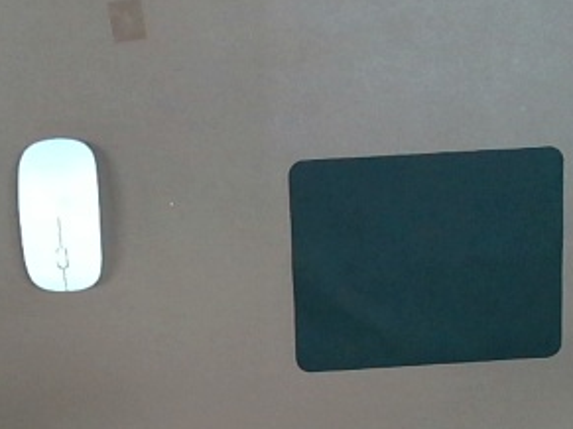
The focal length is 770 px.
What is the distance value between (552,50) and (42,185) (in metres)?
0.39

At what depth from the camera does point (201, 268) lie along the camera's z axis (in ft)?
1.88

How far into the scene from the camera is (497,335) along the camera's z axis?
0.61 meters

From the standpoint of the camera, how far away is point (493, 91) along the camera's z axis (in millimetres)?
592

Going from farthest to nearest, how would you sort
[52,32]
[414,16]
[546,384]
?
[546,384], [414,16], [52,32]

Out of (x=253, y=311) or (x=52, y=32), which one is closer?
(x=52, y=32)

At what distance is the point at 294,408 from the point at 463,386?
13.3 centimetres

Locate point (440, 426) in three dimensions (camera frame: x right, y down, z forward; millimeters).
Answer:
(119, 167, 610)

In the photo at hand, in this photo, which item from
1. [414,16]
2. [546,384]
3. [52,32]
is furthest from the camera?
[546,384]

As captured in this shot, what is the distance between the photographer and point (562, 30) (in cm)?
59.5

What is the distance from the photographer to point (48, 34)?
21.28 inches

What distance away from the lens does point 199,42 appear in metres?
0.56

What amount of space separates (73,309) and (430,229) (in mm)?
276

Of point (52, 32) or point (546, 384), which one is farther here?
point (546, 384)

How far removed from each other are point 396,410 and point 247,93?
270 mm

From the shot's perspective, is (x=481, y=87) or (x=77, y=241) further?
(x=481, y=87)

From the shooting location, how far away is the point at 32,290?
55.5 centimetres

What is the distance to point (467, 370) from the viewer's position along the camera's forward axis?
609mm

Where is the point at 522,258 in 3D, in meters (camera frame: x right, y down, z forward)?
(0.177, 0.035, 0.606)

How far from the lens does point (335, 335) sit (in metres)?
0.59

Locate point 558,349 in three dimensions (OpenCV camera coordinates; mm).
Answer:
(208, 106, 618)

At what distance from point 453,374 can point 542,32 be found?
264 millimetres

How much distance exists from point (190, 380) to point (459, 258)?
0.23 meters
